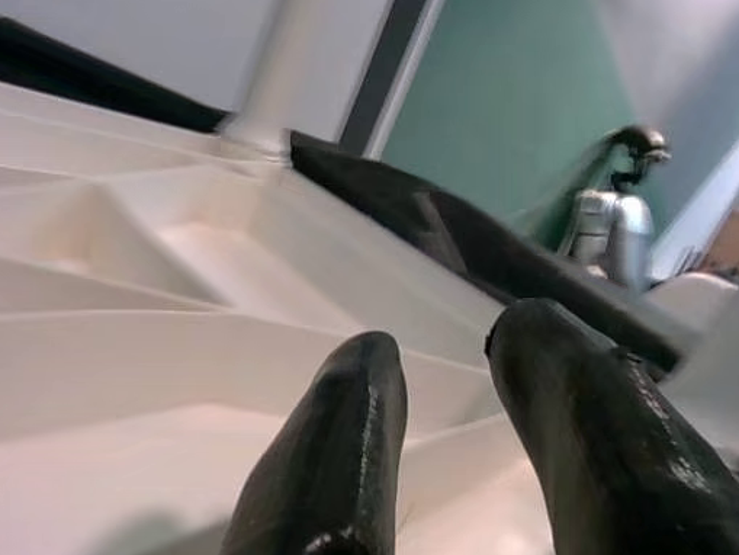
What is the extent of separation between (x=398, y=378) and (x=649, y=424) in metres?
0.037

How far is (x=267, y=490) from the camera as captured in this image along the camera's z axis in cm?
6.4

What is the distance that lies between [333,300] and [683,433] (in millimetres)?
261

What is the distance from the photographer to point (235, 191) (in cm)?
37.4

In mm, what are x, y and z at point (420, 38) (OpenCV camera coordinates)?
(79, -368, 903)

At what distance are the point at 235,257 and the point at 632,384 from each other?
0.948 ft

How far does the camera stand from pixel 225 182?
0.374 m

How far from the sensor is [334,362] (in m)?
0.088

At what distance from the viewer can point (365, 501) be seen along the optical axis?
0.201 ft

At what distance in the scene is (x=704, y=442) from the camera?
0.203 ft

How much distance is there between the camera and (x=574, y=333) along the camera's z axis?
83 mm

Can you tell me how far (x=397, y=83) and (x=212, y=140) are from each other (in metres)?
0.563

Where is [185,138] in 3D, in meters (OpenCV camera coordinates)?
(-0.121, -0.092, 0.397)

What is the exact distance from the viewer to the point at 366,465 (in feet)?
0.214

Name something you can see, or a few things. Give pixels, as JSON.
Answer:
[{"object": "green wall", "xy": [511, 76]}]
